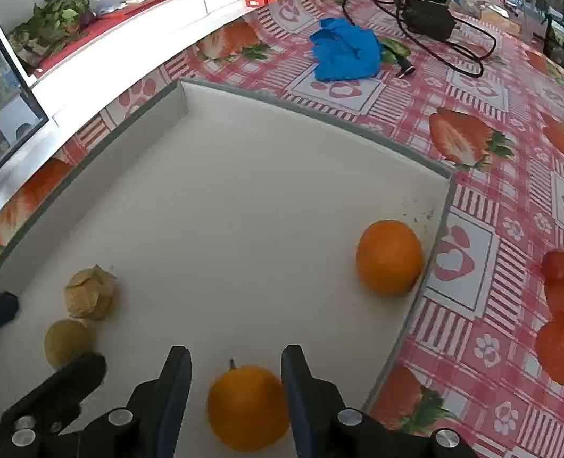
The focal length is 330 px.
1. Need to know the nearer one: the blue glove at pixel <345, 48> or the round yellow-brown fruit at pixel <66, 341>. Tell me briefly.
That's the round yellow-brown fruit.
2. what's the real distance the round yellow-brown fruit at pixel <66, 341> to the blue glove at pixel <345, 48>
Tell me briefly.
Around 13.4 inches, point to point.
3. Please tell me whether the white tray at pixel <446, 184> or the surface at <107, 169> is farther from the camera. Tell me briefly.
The surface at <107, 169>.
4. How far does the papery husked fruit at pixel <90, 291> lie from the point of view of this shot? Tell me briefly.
The camera is 5.5 inches from the papery husked fruit at pixel <90, 291>.
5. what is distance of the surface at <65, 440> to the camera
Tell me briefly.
Roughly 2.2 inches from the viewpoint.
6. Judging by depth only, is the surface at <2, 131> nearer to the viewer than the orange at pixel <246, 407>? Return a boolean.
false
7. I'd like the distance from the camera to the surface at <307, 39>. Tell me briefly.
It's about 13.4 inches away.
